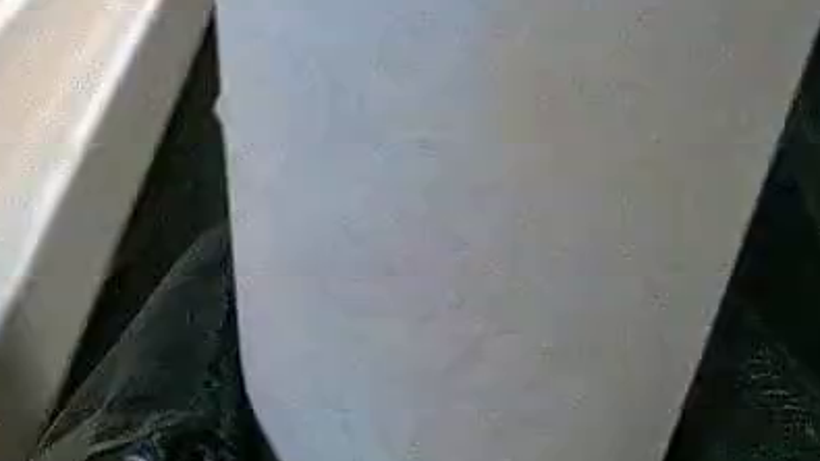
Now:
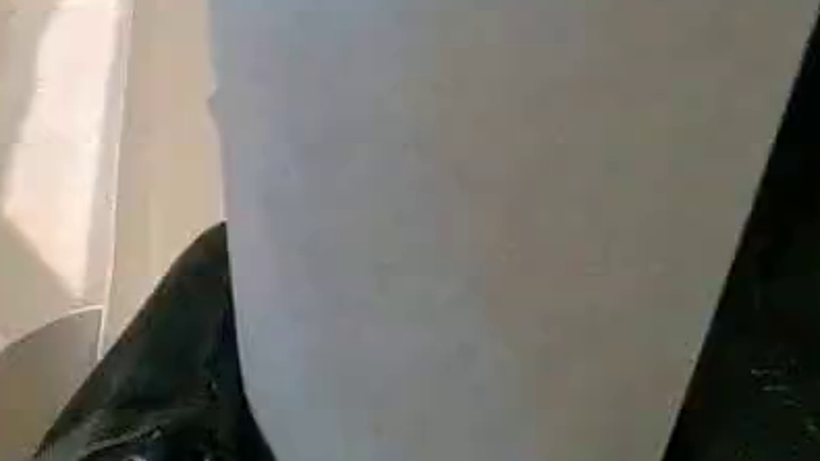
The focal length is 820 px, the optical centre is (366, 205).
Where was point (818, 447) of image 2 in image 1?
on the gripper
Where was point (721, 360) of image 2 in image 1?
on the gripper
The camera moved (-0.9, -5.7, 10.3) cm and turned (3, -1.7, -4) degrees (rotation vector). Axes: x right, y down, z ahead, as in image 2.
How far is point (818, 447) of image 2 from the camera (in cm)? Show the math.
Match in image 1: it moves with the camera, so can't triangulate
Depth by eye ~ 6.1 cm
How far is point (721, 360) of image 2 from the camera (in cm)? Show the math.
Match in image 1: it moves with the camera, so can't triangulate
Depth by eye ~ 7.1 cm
